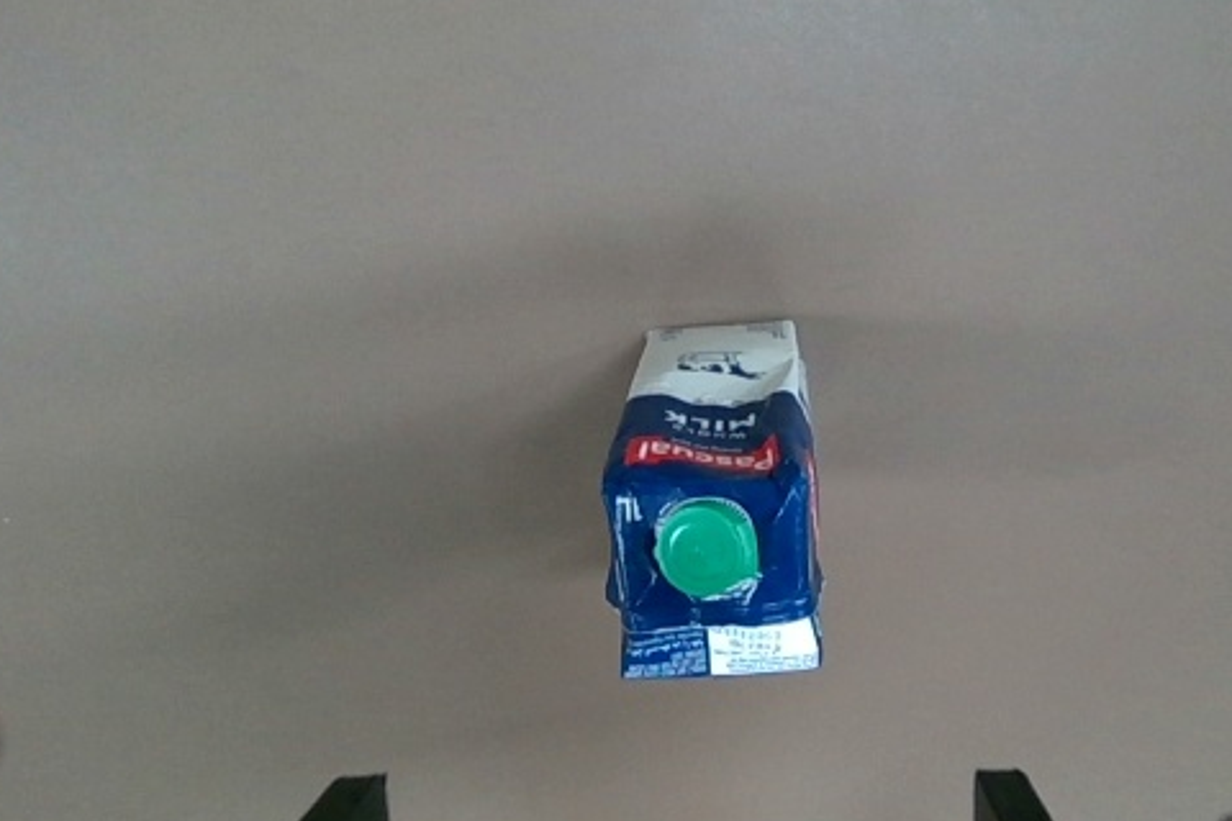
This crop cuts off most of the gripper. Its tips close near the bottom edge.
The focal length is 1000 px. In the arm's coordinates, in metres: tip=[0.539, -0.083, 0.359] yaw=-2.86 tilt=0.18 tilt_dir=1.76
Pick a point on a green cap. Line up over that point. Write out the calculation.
Green cap: pixel (704, 540)
Going straight down, the gripper lands at: (723, 392)
Gap right in the picture ≈ -0.004 m
Gap up in the picture ≈ -0.023 m
Picture right, in the arm's axes = (cos(yaw), sin(yaw)) = (cos(-2.86), sin(-2.86)) = (-0.961, -0.278)
Picture up, in the arm's axes = (-sin(yaw), cos(yaw)) = (0.278, -0.961)
Move = gap right * picture right + gap up * picture up = -0.004 * (-0.961, -0.278) + (-0.023) * (0.278, -0.961) = (-0.003, 0.023) m
New position = tip + move = (0.539, -0.083) + (-0.003, 0.023) = (0.536, -0.060) m
Length of the move = sqrt((-0.003)^2 + 0.023^2) = 0.023 m
Lined up already (within 0.02 m)? 0.023 >= 0.02, so no
